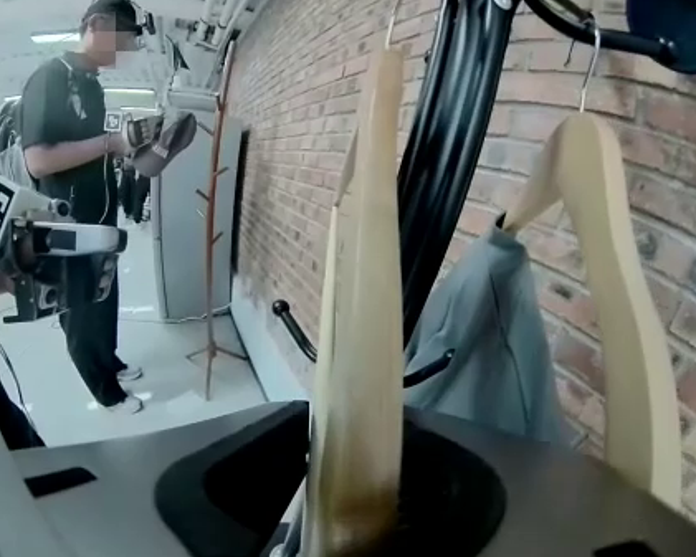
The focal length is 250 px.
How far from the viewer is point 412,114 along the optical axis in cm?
48.2

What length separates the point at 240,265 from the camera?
1766 millimetres

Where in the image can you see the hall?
[81,189]

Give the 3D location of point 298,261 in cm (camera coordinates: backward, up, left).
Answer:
(-97.0, 6.6, 19.6)

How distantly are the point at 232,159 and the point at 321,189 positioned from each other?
1091 millimetres

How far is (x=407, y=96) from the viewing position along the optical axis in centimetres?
48.3

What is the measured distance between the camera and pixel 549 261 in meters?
0.311

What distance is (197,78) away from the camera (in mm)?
2703

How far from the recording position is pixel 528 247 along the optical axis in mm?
338

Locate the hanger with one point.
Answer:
(366, 291)

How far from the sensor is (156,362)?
127.6 centimetres

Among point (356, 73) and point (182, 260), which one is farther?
point (182, 260)

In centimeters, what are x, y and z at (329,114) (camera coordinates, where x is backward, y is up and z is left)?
(-73.0, 53.5, 5.6)

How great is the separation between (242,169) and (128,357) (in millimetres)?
1510

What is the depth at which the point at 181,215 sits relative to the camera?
4.654 ft

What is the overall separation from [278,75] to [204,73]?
299.3 centimetres

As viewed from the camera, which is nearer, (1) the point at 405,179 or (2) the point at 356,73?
(1) the point at 405,179

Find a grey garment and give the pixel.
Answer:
(490,357)

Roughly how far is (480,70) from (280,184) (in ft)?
3.558

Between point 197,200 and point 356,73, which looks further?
point 197,200
